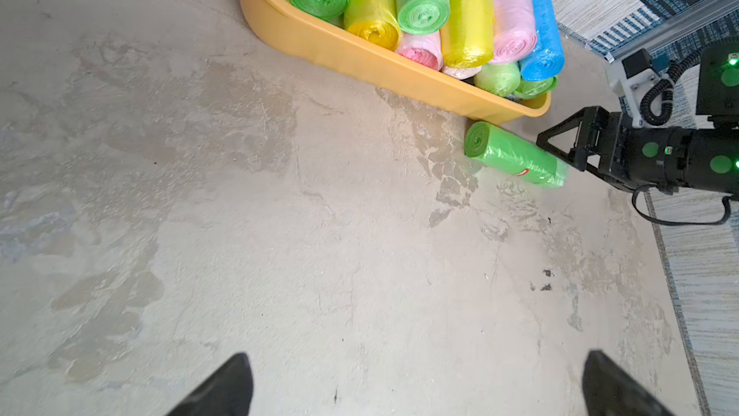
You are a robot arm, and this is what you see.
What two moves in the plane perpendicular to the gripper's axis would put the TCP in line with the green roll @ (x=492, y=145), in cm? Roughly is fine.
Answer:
right 8 cm, down 6 cm
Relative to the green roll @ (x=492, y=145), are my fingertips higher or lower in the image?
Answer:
lower
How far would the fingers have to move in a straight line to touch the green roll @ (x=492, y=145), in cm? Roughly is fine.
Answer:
30 cm
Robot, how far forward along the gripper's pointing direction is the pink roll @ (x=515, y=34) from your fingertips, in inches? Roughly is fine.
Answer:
11 in
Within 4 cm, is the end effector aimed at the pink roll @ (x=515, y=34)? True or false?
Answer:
false
